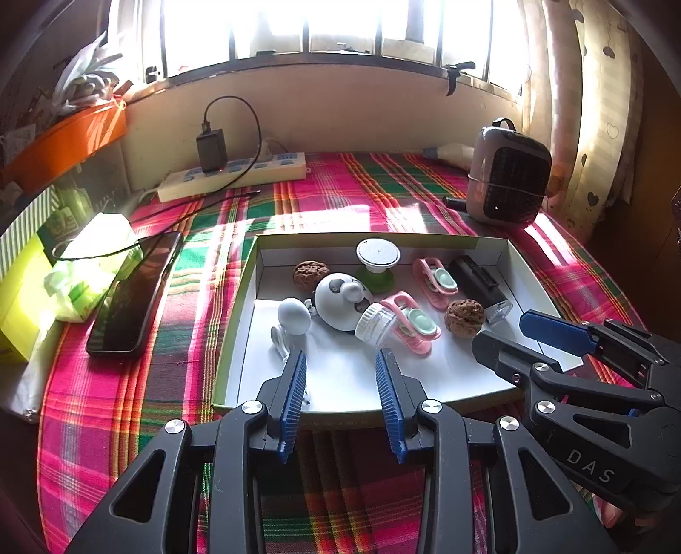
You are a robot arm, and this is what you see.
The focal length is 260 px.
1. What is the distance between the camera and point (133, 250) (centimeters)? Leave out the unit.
24.3
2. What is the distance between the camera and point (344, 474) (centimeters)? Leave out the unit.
12.0
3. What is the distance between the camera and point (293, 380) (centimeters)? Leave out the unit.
9.7
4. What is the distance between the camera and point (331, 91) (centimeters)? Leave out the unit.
39.6
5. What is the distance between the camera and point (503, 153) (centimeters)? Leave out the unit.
23.2
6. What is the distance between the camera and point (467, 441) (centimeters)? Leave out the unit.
6.0
